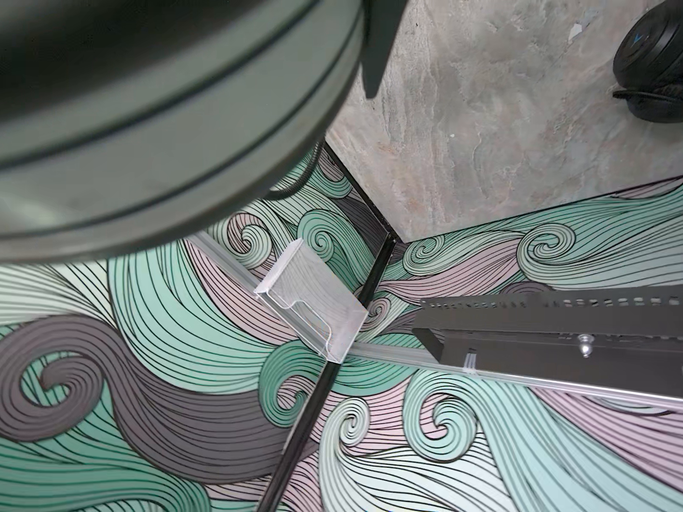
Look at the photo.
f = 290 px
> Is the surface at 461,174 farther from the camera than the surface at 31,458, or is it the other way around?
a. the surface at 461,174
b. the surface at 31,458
a
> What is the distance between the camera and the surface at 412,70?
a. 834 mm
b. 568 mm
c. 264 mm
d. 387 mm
b
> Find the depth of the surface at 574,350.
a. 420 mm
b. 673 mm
a
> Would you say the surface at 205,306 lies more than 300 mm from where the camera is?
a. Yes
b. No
a
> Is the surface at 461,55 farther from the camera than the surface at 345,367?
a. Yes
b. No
b
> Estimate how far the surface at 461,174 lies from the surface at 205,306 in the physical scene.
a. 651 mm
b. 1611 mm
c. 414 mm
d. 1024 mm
a
